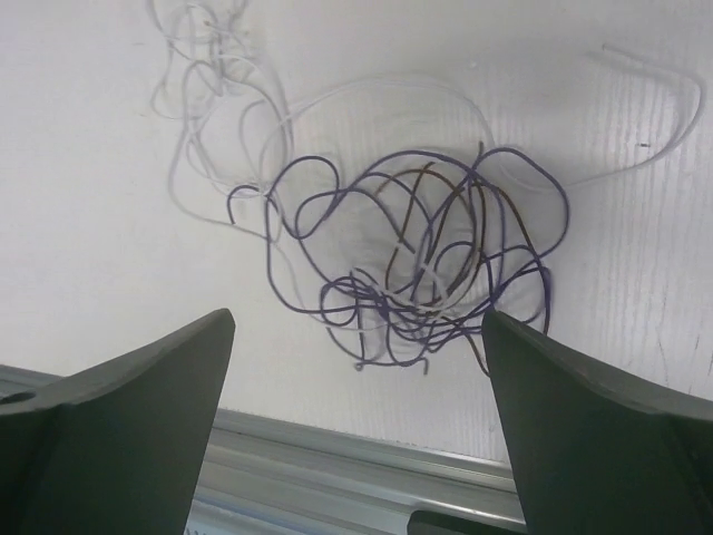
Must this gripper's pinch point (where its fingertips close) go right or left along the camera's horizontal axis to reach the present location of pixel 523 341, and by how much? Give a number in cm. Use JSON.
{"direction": "right", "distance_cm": 4.5}

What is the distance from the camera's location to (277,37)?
242 mm

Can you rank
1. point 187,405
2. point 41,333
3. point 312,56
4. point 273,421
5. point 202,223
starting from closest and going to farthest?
point 187,405
point 312,56
point 202,223
point 273,421
point 41,333

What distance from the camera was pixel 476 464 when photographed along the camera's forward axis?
0.27 meters

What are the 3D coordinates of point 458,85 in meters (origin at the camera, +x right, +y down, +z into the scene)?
(0.051, -0.092, 0.214)

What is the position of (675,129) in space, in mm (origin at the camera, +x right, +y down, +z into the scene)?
(140, -61, 186)

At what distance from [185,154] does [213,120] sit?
0.03m

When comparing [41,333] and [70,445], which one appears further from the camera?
[41,333]

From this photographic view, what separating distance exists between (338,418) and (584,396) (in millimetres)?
242

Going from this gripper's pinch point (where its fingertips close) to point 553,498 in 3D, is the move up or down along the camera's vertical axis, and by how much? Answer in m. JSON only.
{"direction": "down", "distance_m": 0.034}

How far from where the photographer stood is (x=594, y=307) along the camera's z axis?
0.22 m

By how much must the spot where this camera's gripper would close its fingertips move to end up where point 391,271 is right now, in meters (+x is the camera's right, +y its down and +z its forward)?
(0.022, -0.017, 0.106)

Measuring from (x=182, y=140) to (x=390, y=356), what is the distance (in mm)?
197

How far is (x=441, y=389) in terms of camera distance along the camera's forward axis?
0.870ft

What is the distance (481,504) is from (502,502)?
0.01m

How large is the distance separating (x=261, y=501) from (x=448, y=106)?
33.5cm

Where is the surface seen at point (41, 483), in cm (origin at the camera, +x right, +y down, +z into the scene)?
(-4.5, 3.1, 6.2)

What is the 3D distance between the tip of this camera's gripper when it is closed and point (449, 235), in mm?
107

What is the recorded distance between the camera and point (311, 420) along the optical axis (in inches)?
12.33

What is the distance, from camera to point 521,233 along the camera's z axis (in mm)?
220

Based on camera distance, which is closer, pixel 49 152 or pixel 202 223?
pixel 202 223

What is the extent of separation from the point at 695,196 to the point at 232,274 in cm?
26.6

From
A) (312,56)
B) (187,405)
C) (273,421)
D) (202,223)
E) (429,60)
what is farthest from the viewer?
(273,421)

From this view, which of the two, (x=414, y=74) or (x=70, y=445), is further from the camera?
(x=414, y=74)

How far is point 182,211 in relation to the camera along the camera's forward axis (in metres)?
0.30

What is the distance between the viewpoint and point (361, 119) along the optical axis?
0.24 metres

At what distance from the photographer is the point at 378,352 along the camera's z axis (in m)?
0.27
